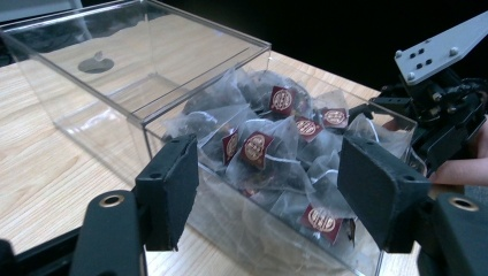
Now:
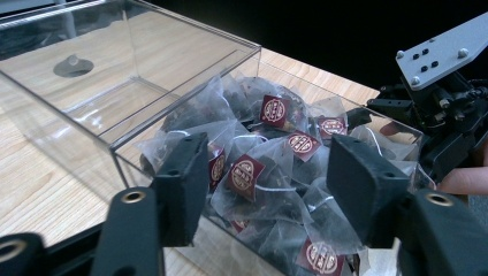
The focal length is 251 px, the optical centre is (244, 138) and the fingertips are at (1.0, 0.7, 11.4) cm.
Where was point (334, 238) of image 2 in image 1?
[333, 205]
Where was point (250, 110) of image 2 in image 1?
[260, 101]
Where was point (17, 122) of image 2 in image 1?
[49, 111]
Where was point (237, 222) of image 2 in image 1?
[248, 190]
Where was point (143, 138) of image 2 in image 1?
[168, 117]
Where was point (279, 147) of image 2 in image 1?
[286, 126]
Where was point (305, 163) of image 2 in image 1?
[309, 144]
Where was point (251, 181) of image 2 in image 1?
[262, 150]
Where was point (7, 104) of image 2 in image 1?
[44, 93]
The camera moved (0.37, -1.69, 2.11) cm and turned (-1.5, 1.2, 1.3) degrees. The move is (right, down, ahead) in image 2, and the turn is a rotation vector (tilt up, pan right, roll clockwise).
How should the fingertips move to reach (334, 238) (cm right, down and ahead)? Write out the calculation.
Match in image 1: (333, 205)
Lens distortion: small
With the camera's turn undone = (333, 205) rotated by (1.5, -1.2, -1.3) degrees = (328, 196)
Disparity in y = 196 - 238 = -42 px
Pixels from centre = 196 - 138 = 58 px
Depth = (focal length × move down - pixels from centre × move ahead) / disparity = (251 × (-1.69) - 58 × 2.11) / (-42) = (-424.19 - 122.38) / (-42) = -546.57 / (-42) = 13.0 cm
Right of the camera = (x - centre x) × depth / focal length = (334 - 244) × 13.0 / 251 = 4.7 cm
Down from the camera = (y - centre y) × depth / focal length = (238 - 138) × 13.0 / 251 = 5.2 cm
Offset = (right, down, depth) - fingertips = (4.7, 5.2, 13.0) - (1.0, 0.7, 11.4) = (3.7, 4.5, 1.6) cm
Between the fingers? no
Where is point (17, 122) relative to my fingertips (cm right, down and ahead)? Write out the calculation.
Match in image 1: (49, 111)
Lens distortion: small
With the camera's turn undone = (49, 111) rotated by (1.5, -1.2, -1.3) degrees = (39, 108)
Disparity in x = 39 - 17 = 22 px
Pixels from centre = 39 - 244 = -205 px
Depth = (focal length × move right - pixels from centre × move ahead) / disparity = (251 × 0.37 - (-205) × 2.11) / 22 = (92.87 - (-432.55)) / 22 = 525.42 / 22 = 23.9 cm
Right of the camera ≈ -21.8 cm
Down from the camera ≈ -1.5 cm
Offset = (right, down, depth) - fingertips = (-21.8, -1.5, 23.9) - (1.0, 0.7, 11.4) = (-22.8, -2.2, 12.5) cm
Between the fingers? no
